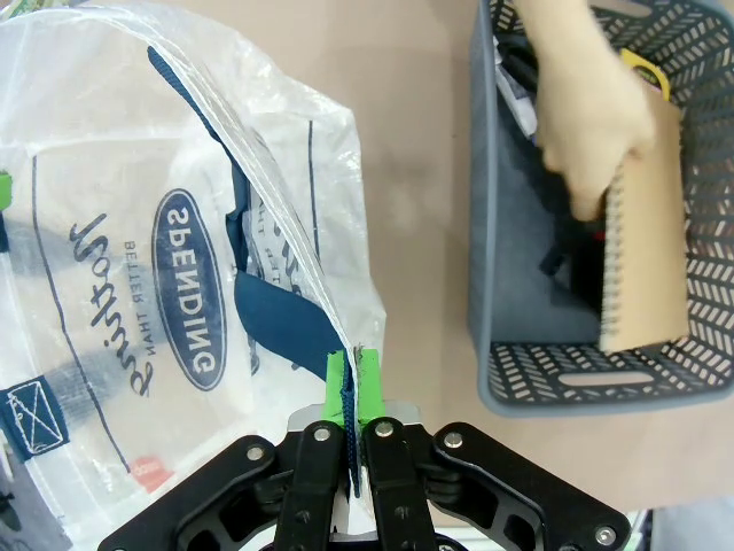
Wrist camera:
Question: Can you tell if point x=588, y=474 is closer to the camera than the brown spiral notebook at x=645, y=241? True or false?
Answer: False.

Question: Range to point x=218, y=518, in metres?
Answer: 0.081

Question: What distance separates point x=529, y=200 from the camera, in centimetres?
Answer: 33.8

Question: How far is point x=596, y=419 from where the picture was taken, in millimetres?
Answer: 364

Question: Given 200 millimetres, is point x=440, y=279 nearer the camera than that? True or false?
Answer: False.

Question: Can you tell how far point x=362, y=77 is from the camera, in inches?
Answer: 13.3

